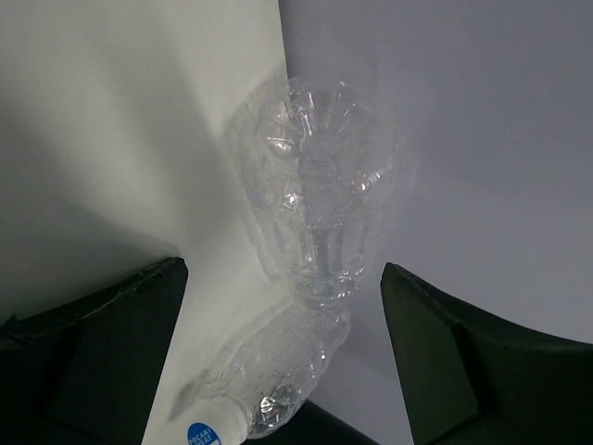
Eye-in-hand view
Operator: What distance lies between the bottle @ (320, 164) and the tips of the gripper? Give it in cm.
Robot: ~6.0 cm.
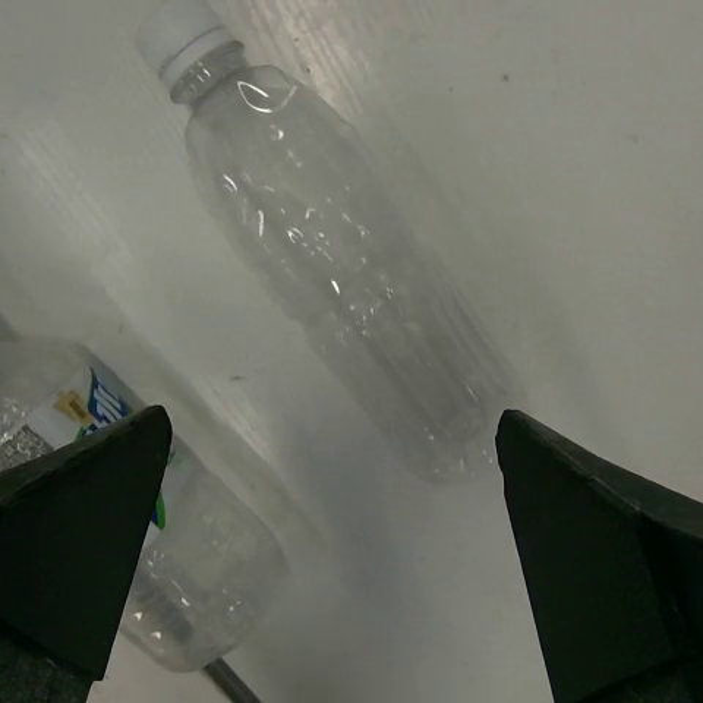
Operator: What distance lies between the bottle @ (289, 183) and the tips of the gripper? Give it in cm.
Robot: ~13.5 cm.
